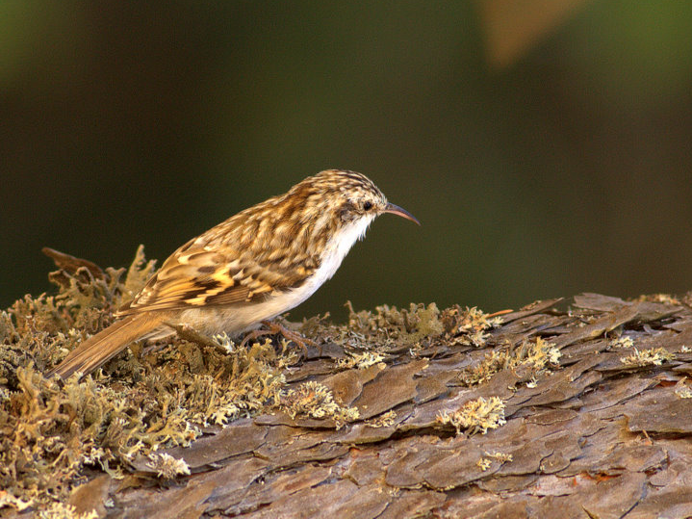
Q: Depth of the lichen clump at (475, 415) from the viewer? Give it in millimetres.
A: 349 millimetres
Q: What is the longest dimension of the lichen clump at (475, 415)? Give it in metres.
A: 0.020 metres
